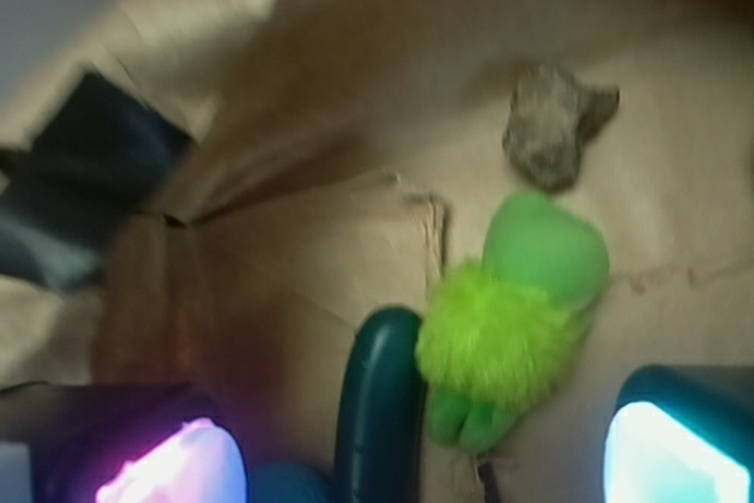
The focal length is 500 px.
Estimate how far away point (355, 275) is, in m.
0.178
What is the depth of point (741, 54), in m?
0.162
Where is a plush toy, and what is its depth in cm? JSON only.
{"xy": [508, 317], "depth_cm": 13.4}
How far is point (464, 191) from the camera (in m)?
0.175
